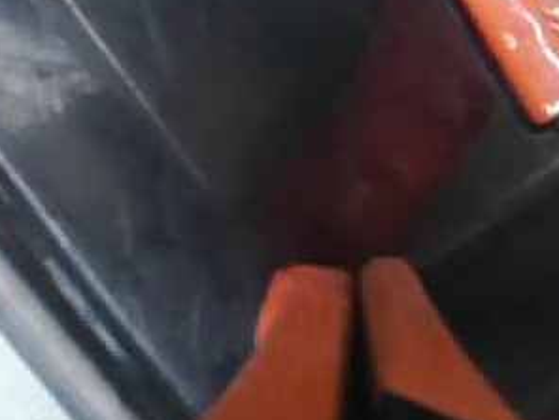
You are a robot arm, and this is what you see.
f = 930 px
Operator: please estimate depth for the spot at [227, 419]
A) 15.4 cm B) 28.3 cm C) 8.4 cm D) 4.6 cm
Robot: C)
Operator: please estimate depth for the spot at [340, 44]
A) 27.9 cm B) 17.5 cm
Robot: B)
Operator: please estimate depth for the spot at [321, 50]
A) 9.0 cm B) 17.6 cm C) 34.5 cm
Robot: B)
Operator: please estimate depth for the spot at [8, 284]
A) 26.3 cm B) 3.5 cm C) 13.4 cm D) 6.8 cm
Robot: C)
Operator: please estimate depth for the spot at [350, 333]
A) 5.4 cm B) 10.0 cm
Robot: B)
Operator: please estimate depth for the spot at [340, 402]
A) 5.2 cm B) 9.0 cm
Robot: B)
